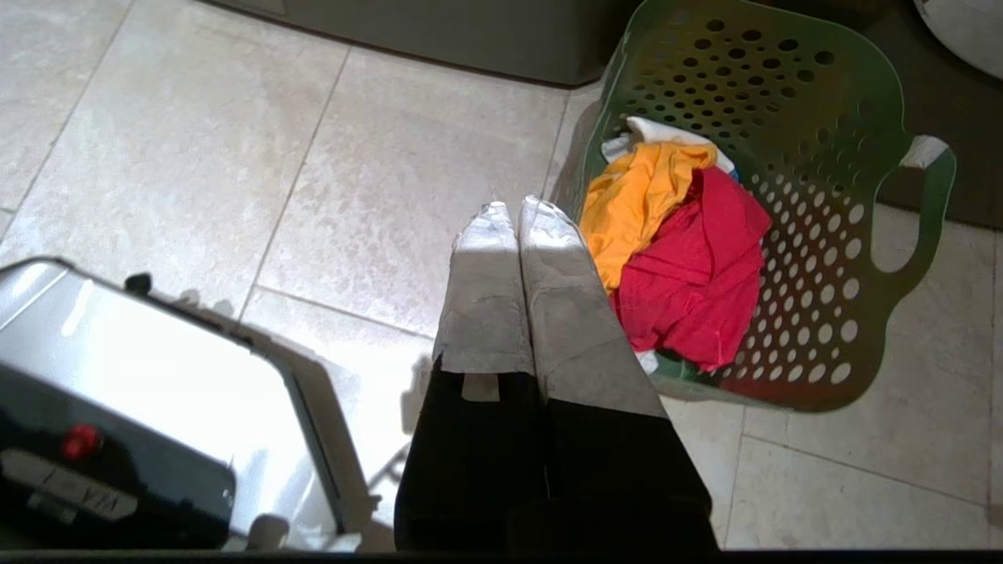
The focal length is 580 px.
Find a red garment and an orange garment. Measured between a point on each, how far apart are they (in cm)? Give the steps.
Red garment: at (691, 279), depth ≈ 65.3 cm
Orange garment: at (639, 189), depth ≈ 68.7 cm
Gap in the image plane ≈ 11.5 cm
Depth gap = 68.7 - 65.3 = 3.4 cm
Straight-line distance = √(gap in the image plane² + depth gap²) = √(11.5² + 3.4²) = 12.0 cm
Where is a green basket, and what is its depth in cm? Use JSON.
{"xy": [755, 75], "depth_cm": 65.3}
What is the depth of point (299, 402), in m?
0.494
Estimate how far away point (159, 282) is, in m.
0.757
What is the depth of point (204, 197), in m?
0.795
